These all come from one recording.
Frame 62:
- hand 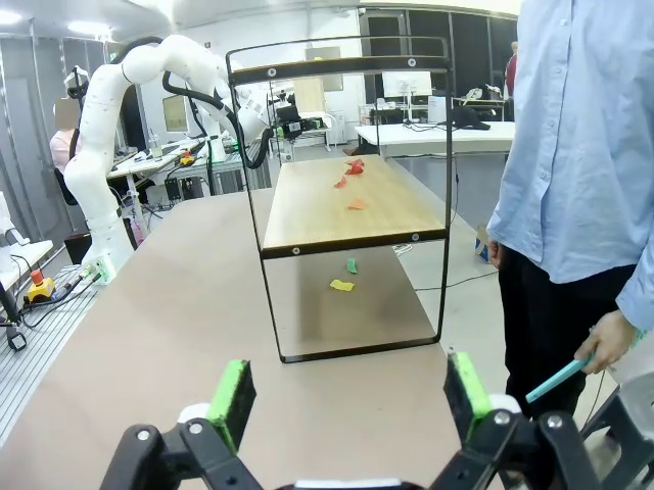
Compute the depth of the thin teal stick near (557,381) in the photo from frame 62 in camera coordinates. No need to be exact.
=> Approx. 53 centimetres
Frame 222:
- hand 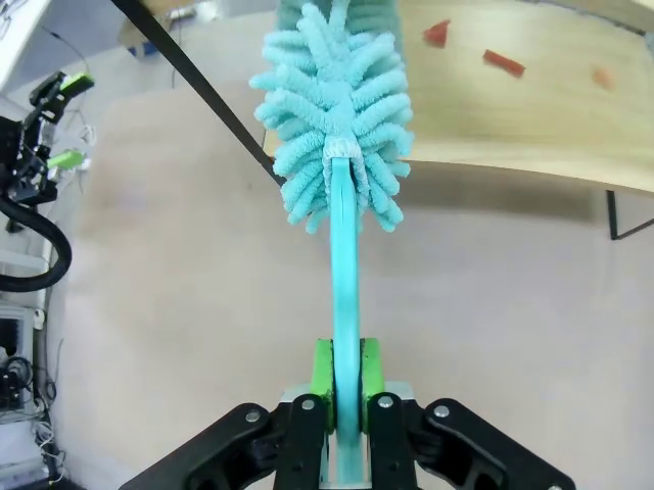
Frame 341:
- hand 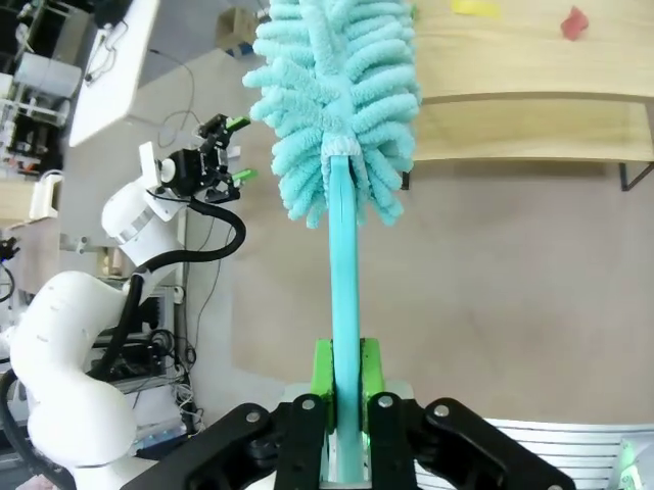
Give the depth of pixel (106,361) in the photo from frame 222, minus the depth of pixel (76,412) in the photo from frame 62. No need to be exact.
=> 9 centimetres
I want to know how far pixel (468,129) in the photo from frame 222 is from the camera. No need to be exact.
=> Approx. 26 centimetres
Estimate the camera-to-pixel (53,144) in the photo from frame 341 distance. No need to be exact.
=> Approx. 360 centimetres
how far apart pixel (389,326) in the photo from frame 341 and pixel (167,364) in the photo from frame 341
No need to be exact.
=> Approx. 185 centimetres
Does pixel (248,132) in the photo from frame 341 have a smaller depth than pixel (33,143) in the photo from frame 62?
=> Yep
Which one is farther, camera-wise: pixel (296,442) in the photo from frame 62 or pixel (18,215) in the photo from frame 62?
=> Pixel (18,215) in the photo from frame 62
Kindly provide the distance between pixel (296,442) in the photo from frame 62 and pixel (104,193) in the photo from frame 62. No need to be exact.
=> Approx. 89 centimetres
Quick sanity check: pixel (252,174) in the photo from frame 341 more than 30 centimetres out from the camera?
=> Yep
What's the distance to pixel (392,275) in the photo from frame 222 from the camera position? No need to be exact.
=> Approx. 41 centimetres
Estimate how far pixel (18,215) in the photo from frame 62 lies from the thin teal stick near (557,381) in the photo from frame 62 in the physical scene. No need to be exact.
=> Approx. 445 centimetres
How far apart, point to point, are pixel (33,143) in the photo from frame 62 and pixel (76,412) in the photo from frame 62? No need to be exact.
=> Approx. 435 centimetres
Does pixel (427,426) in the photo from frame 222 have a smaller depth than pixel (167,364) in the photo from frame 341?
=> Yep
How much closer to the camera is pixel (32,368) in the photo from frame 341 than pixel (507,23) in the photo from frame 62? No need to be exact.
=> 401 centimetres
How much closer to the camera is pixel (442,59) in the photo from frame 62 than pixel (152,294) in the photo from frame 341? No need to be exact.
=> 168 centimetres
